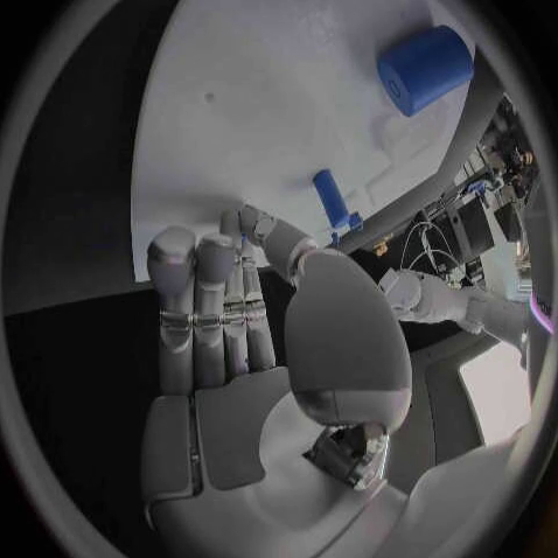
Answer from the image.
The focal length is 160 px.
Point 368,202 is how far from the camera?
=> Roughly 22.8cm.
What distance separates point 249,196 from point 279,152?
=> Roughly 3.9cm.
Which of point 249,196 and point 206,158 is at the front, depth-wise?
=> Point 206,158.
